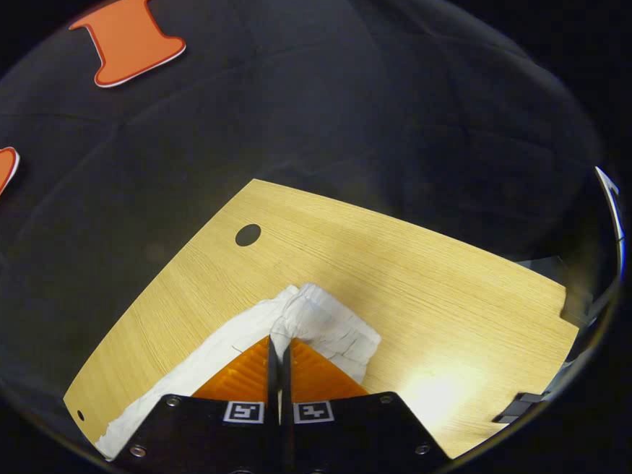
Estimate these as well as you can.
Input: Find the depth of point 443,235. (in cm)
Output: Around 30.7 cm
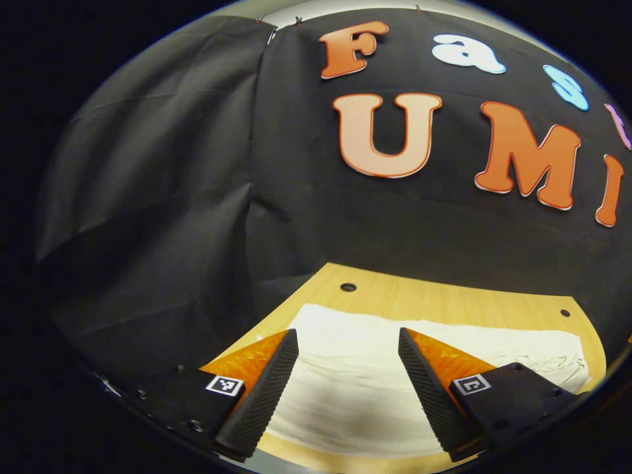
Input: Find the depth of point 170,228. (in cm)
Output: Around 54.7 cm
